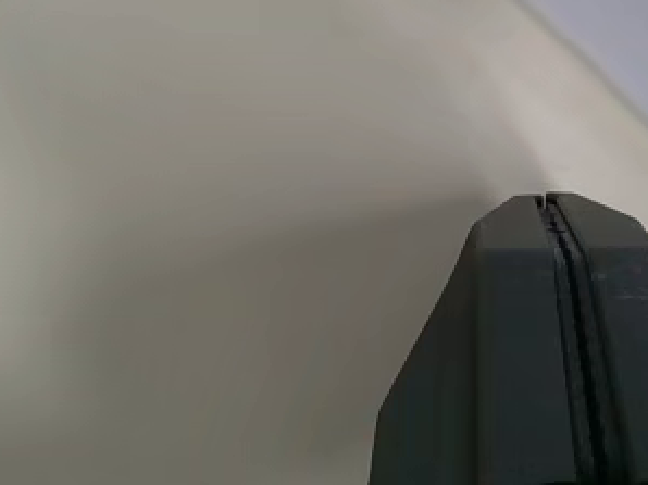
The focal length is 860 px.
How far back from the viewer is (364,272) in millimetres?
94

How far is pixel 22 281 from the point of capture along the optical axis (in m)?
0.086

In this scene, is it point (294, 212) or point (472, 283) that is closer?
point (472, 283)

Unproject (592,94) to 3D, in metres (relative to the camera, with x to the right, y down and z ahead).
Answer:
(0.035, -0.019, 0.107)

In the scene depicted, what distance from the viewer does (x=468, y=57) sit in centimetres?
10.3

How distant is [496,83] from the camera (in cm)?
10.3

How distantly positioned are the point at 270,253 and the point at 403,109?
0.075 feet

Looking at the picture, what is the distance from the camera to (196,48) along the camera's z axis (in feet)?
0.308

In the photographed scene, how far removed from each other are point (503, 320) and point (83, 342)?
0.041 meters

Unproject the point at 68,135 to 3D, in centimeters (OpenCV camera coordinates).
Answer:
(-2.5, -1.1, 8.9)

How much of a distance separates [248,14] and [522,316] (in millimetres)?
49

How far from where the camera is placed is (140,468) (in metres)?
0.085

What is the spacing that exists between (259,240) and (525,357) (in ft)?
0.120

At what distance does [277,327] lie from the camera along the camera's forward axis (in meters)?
0.090

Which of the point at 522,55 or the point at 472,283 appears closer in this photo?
the point at 472,283

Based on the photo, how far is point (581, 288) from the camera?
7.0 centimetres

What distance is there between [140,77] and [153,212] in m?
0.014

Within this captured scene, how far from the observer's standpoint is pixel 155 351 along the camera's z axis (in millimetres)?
87

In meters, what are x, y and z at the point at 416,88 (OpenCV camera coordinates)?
(0.011, -0.018, 0.100)
